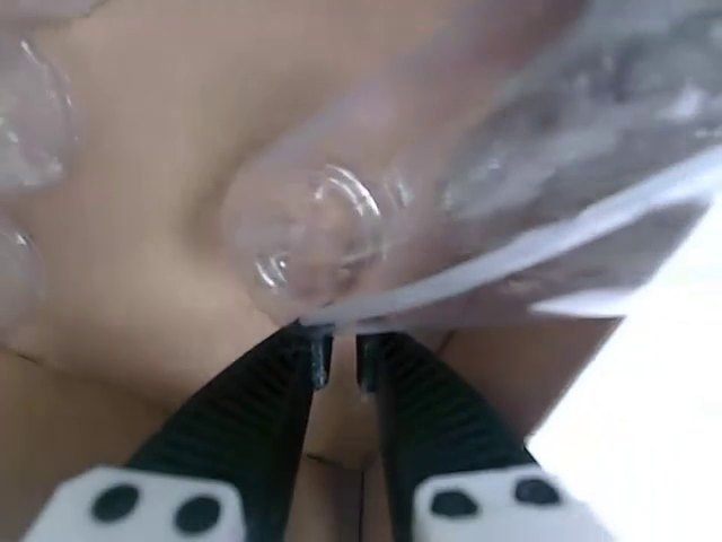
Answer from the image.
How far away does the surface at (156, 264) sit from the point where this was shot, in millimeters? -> 138 millimeters
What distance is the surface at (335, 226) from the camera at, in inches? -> 5.4 inches
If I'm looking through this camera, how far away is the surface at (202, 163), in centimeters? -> 12.8 centimeters
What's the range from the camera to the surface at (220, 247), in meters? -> 0.137 meters
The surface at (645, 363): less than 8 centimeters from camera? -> no
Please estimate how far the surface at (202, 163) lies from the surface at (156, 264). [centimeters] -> 3.1 centimeters
